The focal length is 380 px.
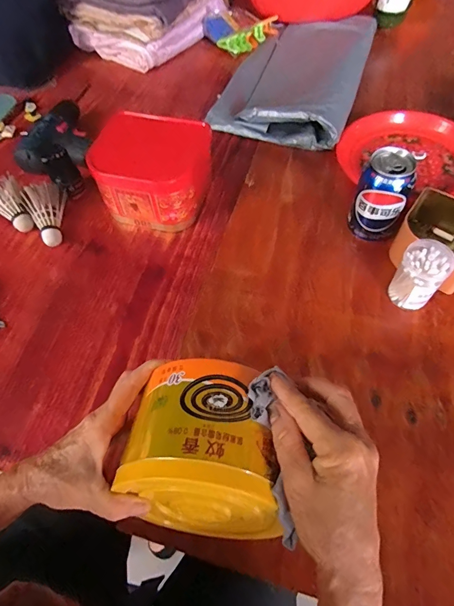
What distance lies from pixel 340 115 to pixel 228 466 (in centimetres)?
59.6

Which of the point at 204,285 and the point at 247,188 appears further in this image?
the point at 247,188

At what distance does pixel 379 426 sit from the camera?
0.395m

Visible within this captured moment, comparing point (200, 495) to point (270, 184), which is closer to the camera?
point (200, 495)

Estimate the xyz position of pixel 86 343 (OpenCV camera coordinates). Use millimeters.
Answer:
(-176, 51, 475)

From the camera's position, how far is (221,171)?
624mm

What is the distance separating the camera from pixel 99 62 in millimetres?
824

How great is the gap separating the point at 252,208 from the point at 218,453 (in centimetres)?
40.7

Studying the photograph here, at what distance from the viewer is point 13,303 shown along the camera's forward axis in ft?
1.674

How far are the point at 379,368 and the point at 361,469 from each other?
0.217m

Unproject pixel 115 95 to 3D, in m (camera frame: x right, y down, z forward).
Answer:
(-0.222, -0.416, 0.757)

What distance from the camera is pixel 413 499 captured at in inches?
14.08

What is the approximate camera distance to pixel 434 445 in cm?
38.1

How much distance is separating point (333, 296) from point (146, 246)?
0.274 m

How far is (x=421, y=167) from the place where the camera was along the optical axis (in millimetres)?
612

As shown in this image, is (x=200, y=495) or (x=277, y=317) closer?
(x=200, y=495)

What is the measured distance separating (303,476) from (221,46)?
879mm

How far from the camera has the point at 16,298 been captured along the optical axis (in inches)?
20.26

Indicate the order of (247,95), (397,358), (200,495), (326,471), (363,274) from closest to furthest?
1. (326,471)
2. (200,495)
3. (397,358)
4. (363,274)
5. (247,95)

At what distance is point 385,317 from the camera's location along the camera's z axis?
0.466 metres

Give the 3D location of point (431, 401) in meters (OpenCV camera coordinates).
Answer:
(0.219, 0.106, 0.405)

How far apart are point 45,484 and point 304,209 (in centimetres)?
47.4

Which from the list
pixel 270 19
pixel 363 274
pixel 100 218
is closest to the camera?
pixel 363 274
